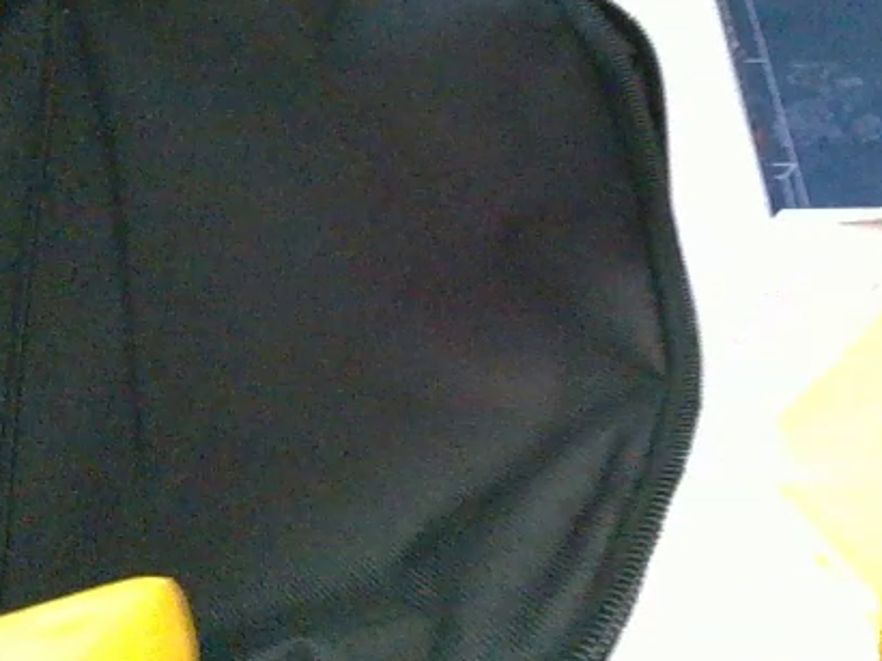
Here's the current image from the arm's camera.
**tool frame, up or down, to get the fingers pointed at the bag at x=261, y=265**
It's down in the gripper's frame.

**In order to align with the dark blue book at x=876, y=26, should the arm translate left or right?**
Right, that's it.

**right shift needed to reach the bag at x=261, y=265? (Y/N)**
N

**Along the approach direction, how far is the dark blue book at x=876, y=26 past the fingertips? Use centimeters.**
About 30.4 cm.

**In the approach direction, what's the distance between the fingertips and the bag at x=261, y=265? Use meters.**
0.151 m or so.

